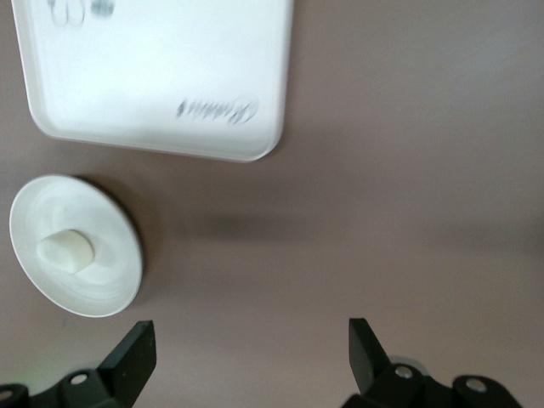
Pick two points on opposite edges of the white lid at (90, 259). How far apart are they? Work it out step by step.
True span ~ 19.3 cm
Opposite edges: (21, 191), (131, 300)
Apparent span = sqrt((131 - 21)**2 + (300 - 191)**2) = 155 px
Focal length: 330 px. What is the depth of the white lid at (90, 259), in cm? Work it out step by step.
Distance from the camera = focal length * true span / apparent span = 330 * 19.3 / 155 = 41.1 cm
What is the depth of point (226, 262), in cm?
39.8
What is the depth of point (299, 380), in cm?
42.3
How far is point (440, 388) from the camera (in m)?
0.103
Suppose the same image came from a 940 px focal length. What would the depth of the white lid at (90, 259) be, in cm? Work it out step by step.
Distance from the camera = focal length * true span / apparent span = 940 * 19.3 / 155 = 117.0 cm
